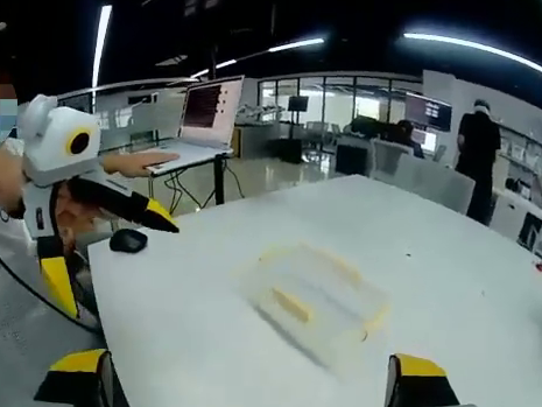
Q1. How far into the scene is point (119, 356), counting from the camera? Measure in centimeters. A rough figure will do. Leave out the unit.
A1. 23

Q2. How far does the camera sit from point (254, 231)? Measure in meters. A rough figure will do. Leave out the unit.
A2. 0.57

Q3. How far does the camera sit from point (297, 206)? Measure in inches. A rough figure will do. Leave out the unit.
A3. 29

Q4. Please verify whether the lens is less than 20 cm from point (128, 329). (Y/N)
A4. N

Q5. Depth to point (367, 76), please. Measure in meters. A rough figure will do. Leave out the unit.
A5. 5.28

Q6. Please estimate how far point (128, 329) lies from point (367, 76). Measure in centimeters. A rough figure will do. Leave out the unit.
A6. 663

